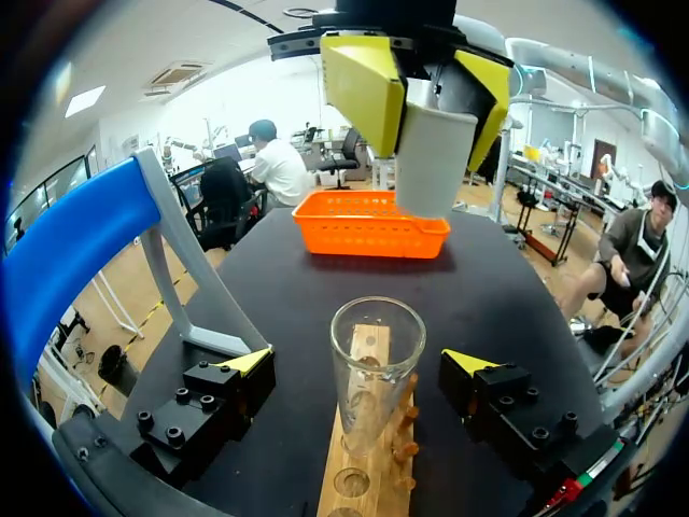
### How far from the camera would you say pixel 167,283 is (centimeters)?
It's about 21.5 cm away.

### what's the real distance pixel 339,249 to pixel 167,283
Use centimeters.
About 31.1 cm.

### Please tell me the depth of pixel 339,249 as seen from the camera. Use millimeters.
The depth is 442 mm.

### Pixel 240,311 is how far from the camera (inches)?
That's 9.0 in.

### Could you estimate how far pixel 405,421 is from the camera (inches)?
Approximately 6.3 in.

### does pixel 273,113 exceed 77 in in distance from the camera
Yes.

